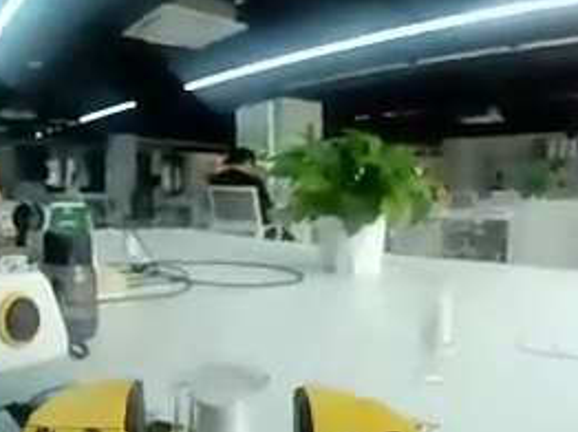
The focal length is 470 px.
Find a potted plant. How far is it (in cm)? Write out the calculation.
Location: (354, 181)
Opposite edges: (314, 223), (412, 155)
Size in pixels = sqrt((412 - 314)**2 + (223 - 155)**2) = 119 px
Physical size ~ 25.4 cm
Depth = focal length * physical size / size in pixels = 470 * 25.4 / 119 = 100.3 cm
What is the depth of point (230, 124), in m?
5.998
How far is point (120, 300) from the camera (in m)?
0.723
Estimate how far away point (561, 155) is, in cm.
455.6
